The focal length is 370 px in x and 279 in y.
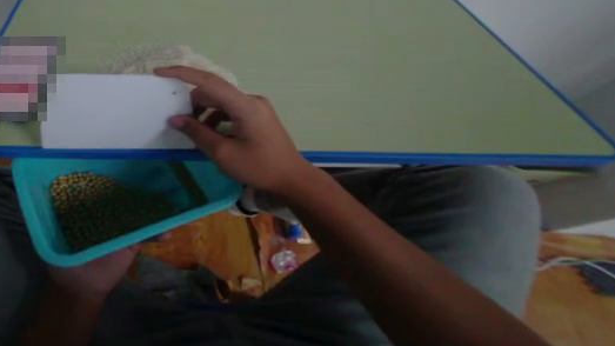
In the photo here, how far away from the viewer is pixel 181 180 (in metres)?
0.434

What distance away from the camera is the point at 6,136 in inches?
10.57

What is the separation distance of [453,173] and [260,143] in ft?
1.232

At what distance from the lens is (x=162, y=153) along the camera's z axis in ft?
1.006

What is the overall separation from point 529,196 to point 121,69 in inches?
20.27

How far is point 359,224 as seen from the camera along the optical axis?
325 millimetres

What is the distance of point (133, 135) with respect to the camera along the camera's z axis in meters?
0.292

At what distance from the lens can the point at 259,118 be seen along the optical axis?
27.9 cm

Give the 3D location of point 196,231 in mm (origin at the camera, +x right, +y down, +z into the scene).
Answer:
(-269, 200, 987)

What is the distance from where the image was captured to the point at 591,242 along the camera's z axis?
1.282m

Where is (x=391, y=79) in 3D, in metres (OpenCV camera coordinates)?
(0.112, -0.164, 0.549)

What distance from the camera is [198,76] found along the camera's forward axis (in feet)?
0.858

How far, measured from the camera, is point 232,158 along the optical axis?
28.0cm

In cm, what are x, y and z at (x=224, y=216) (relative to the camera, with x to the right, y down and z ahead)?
(-20.5, 15.2, 101.9)
